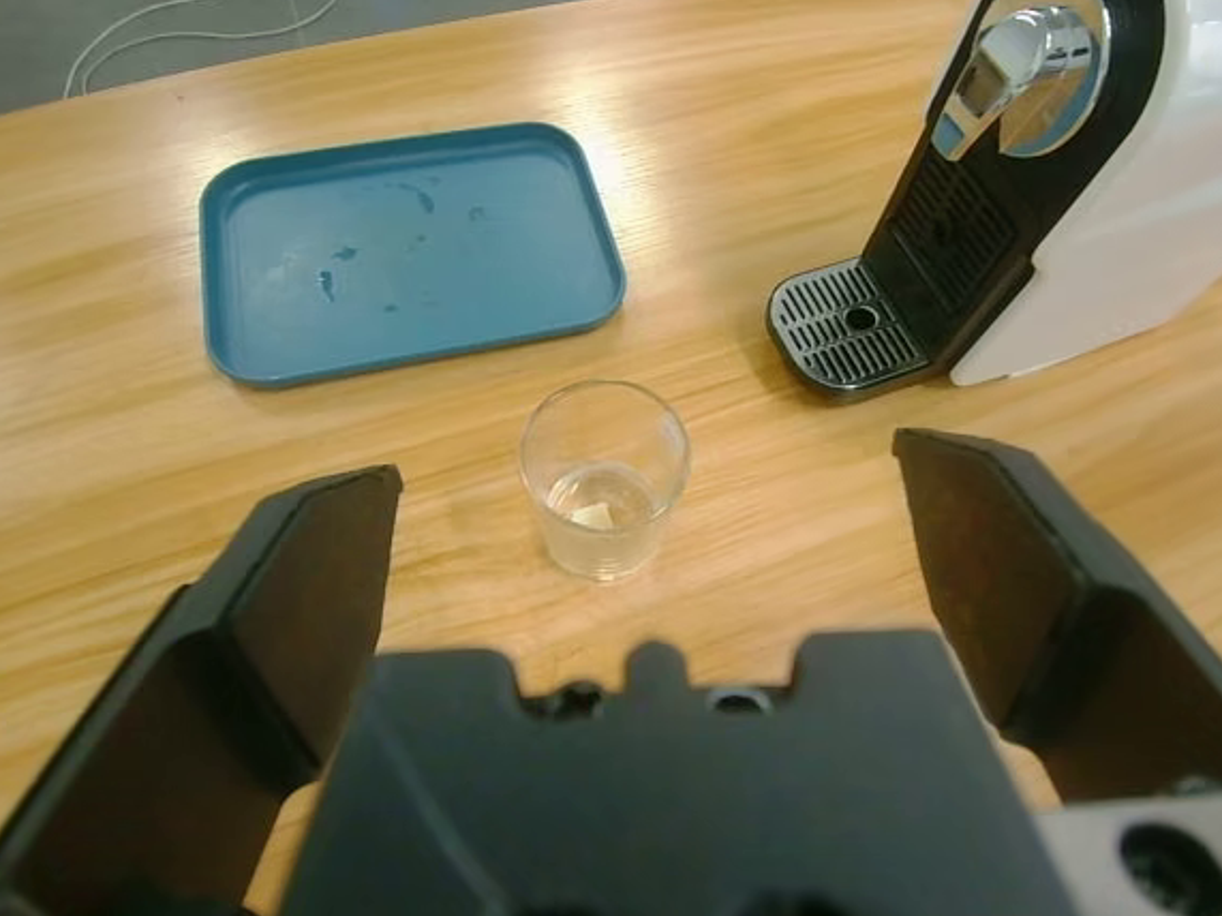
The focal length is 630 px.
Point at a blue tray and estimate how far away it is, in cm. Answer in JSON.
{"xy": [405, 247], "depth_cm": 39.5}
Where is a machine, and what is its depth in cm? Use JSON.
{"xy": [1139, 150], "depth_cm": 22.7}
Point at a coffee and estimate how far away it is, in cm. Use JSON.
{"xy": [593, 501], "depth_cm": 34.3}
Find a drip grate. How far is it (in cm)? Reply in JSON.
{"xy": [863, 322], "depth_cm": 37.6}
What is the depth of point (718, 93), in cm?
47.1
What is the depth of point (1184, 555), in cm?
35.7
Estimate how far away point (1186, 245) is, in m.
0.31
